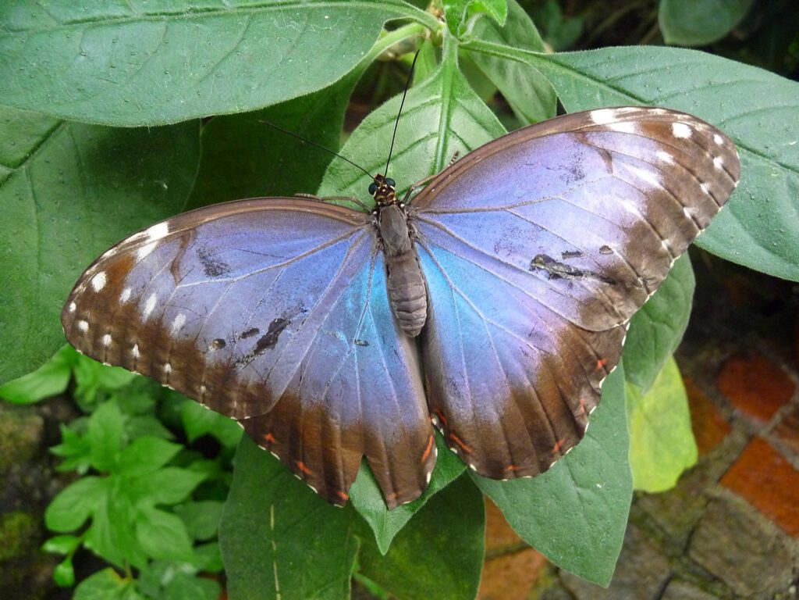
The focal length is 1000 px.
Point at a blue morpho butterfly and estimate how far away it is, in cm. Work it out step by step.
Pixel: (417, 299)
Edges: (76, 347), (723, 203)
Size in the image = sqrt((723 - 76)^2 + (347 - 203)^2) = 663 px
Real size: about 11.9 cm
Depth = focal length * real size / size in the image = 1000 * 11.9 / 663 = 17.9 cm
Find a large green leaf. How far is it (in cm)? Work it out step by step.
Pixel: (578, 496)
Edges: (550, 558), (622, 369)
Size in the image = sqrt((622 - 550)^2 + (558 - 369)^2) = 202 px
Real size: about 3.9 cm
Depth = focal length * real size / size in the image = 1000 * 3.9 / 202 = 19.3 cm
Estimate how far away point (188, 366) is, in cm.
17.6
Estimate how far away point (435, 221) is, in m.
0.188
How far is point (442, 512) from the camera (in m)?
0.228
